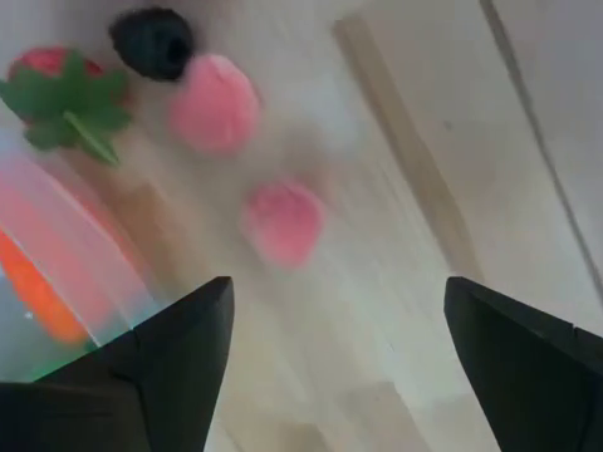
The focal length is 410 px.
Find the distance between the strawberry at (64, 86) and the camera. A rough figure will do.

0.13m.

Say the depth of the spot at pixel (240, 260). A rough figure will do.

0.17m.

Please report the distance between the lens and the spot at pixel (411, 197). A rough figure will do.

0.15m.

Camera distance of the spot at pixel (514, 329)? A rough figure will do.

0.08m.

Is the spot at pixel (593, 418) farther from the camera than the spot at pixel (265, 112)?

No.

I want to know how far the spot at pixel (235, 371) is from the camera. A rough figure will do.

0.19m.

